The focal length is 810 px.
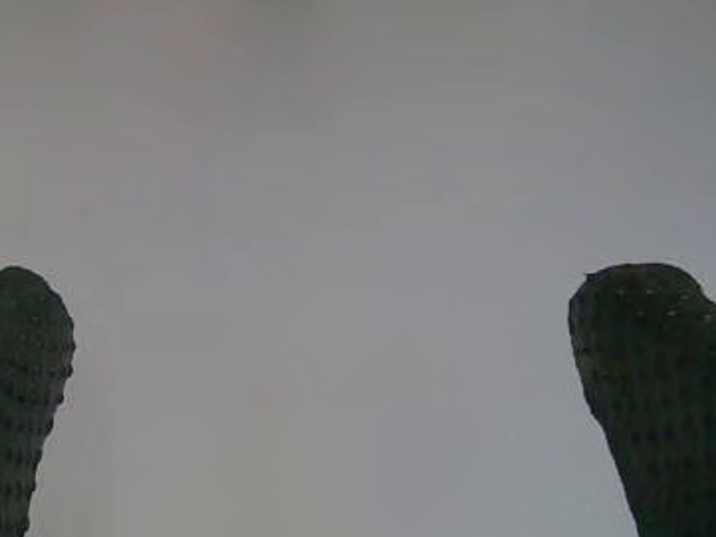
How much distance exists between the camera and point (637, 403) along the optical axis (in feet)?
0.299

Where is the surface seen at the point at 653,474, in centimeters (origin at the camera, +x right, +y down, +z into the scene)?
(3.0, 2.1, 8.8)

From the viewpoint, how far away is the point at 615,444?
95 mm

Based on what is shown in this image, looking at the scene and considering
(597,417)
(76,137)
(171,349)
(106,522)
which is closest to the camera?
(597,417)

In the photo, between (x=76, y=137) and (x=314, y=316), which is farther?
(x=76, y=137)

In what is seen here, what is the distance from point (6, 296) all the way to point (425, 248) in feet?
0.748

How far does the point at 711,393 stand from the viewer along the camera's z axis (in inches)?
3.13

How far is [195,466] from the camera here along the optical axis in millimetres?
203

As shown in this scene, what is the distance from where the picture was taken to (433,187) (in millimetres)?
351

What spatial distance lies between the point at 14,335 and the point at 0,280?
0.014m

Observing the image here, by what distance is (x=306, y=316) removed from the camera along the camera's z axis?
26.2 centimetres

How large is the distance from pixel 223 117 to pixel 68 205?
4.40 inches

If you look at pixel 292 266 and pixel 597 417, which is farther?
pixel 292 266

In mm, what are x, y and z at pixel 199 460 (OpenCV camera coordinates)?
(-41, 49, 205)

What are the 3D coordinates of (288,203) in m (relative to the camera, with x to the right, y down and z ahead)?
(-0.028, -0.026, 0.327)

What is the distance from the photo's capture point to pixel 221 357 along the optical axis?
0.239 metres

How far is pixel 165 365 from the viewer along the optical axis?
0.763 ft

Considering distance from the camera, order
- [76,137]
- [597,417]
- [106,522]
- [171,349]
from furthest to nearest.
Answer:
[76,137] > [171,349] > [106,522] > [597,417]

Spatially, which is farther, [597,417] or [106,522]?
[106,522]

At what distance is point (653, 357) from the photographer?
0.292 feet

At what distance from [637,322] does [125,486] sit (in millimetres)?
142

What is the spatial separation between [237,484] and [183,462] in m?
0.015

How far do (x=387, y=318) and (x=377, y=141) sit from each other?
0.464 ft
